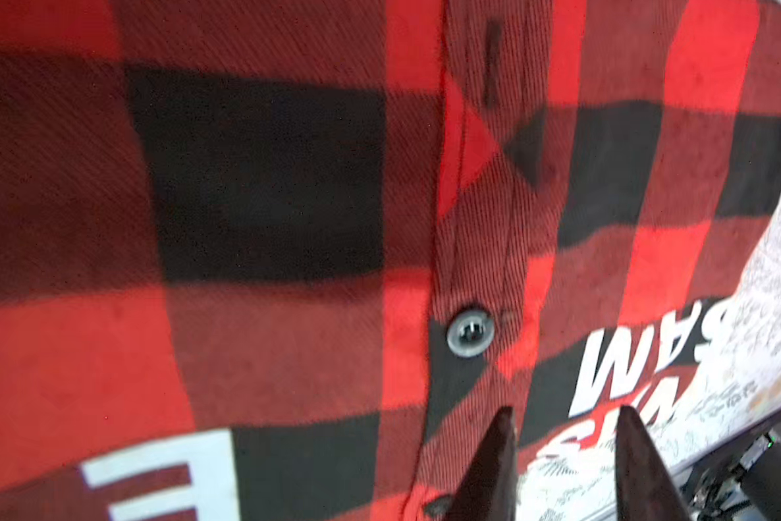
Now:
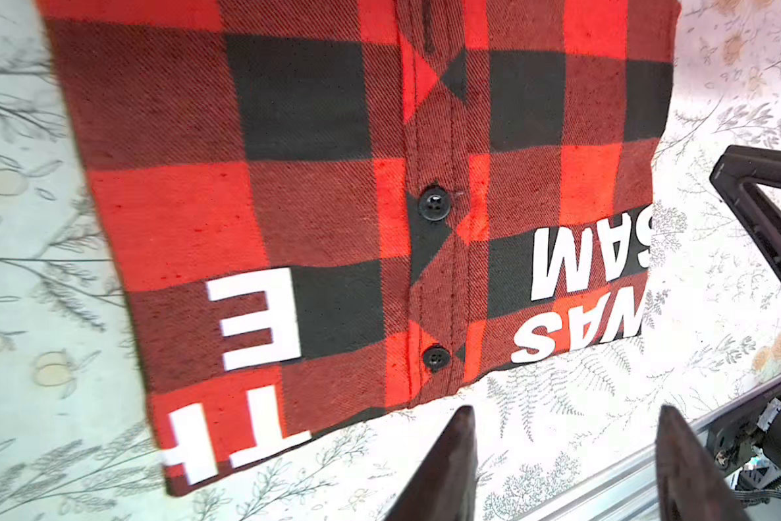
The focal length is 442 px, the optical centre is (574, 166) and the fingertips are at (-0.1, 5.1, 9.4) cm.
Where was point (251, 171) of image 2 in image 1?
[171, 300]
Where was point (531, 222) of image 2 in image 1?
[585, 326]
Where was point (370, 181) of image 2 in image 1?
[375, 305]
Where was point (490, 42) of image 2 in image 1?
[580, 94]
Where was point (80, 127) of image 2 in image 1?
out of view
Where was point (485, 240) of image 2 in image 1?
[531, 365]
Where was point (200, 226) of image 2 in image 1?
[72, 389]
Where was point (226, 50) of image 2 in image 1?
[127, 95]
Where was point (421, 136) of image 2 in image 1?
[461, 236]
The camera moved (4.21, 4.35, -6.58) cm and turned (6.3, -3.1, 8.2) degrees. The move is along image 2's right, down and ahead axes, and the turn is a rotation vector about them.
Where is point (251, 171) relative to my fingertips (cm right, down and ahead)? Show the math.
Same point in image 1: (171, 300)
Lens distortion: small
With the camera's turn undone = (171, 300) rotated by (-6.3, 3.1, -8.2) degrees = (222, 403)
Shift in y = 403 - 171 = 232 px
Pixels from centre = 403 - 166 = 237 px
Depth = (focal length × move down - pixels from centre × move ahead) / shift = (442 × 4.35 - 237 × (-6.58)) / 232 = (1922.7 - (-1559.46)) / 232 = 3482.16 / 232 = 15.0 cm
Right of the camera = (x - centre x) × depth / focal length = (251 - 574) × 15.0 / 442 = -11.0 cm
Down from the camera = (y - centre y) × depth / focal length = (171 - 166) × 15.0 / 442 = 0.2 cm
Offset = (right, down, depth) - fingertips = (-11.0, 0.2, 15.0) - (-0.1, 5.1, 9.4) = (-10.9, -4.9, 5.6) cm
Between the fingers? no
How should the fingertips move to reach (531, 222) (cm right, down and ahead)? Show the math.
Same point in image 1: (585, 326)
Lens distortion: small
With the camera's turn undone = (585, 326) rotated by (-6.3, 3.1, -8.2) degrees = (638, 379)
Shift in y = 379 - 222 = 157 px
Pixels from centre = 379 - 166 = 213 px
Depth = (focal length × move down - pixels from centre × move ahead) / shift = (442 × 4.35 - 213 × (-6.58)) / 157 = (1922.7 - (-1401.54)) / 157 = 3324.24 / 157 = 21.2 cm
Right of the camera ≈ -2.0 cm
Down from the camera ≈ 2.5 cm
Offset = (right, down, depth) - fingertips = (-2.0, 2.5, 21.2) - (-0.1, 5.1, 9.4) = (-1.9, -2.6, 11.8) cm
Between the fingers? no
